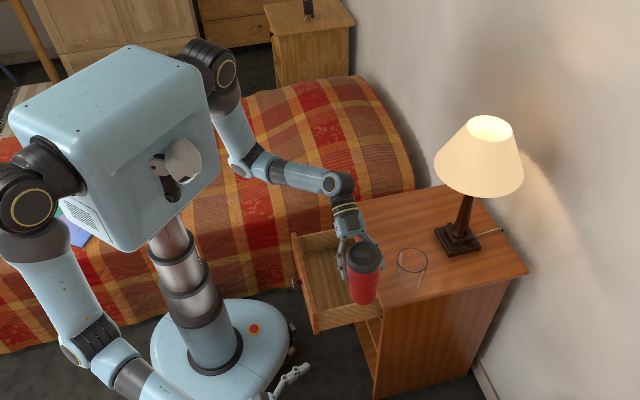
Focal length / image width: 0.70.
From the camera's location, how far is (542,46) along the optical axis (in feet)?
3.424

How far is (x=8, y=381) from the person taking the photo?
5.940 feet

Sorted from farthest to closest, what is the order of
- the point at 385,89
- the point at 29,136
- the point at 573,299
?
1. the point at 385,89
2. the point at 573,299
3. the point at 29,136

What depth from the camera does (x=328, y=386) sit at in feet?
5.751

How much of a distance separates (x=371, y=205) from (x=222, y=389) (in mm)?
785

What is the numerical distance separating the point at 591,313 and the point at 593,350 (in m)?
0.096

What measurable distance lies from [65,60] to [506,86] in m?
3.113

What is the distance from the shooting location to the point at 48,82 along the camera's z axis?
11.252 ft

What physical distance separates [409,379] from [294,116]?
116.4cm

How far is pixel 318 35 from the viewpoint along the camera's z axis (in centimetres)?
237.6

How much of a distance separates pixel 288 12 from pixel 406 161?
1207 millimetres

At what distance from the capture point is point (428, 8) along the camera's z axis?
1.561m

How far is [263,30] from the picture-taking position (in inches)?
138.38

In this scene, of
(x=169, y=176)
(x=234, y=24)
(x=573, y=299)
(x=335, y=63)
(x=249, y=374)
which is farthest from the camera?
(x=234, y=24)

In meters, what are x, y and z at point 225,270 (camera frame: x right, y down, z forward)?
(-0.390, 0.291, 1.860)

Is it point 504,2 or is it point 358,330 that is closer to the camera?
point 504,2

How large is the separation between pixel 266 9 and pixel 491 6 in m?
1.598

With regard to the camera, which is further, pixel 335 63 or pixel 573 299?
pixel 335 63

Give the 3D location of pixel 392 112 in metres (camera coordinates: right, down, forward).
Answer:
(0.341, -0.412, 2.125)

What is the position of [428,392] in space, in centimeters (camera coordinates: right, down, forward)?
(41.4, 73.5, 172.4)

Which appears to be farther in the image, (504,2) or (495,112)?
(495,112)

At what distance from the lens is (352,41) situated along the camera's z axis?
253.9 cm

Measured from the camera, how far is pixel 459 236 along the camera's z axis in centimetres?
126.9
